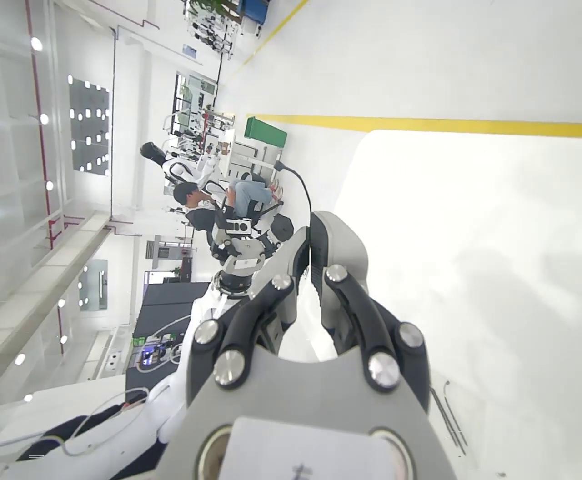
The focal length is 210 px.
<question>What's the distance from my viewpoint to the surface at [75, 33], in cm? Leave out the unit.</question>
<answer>526.6</answer>
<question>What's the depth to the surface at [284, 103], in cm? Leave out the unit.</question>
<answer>279.0</answer>
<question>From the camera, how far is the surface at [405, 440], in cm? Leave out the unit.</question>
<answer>4.6</answer>
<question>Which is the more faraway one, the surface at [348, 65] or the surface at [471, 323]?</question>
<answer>surface at [348, 65]</answer>
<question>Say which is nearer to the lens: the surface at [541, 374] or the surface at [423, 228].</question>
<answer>surface at [541, 374]</answer>
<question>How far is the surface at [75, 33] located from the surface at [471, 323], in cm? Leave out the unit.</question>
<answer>961.9</answer>
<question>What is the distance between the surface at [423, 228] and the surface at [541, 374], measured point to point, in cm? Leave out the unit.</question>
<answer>21.1</answer>
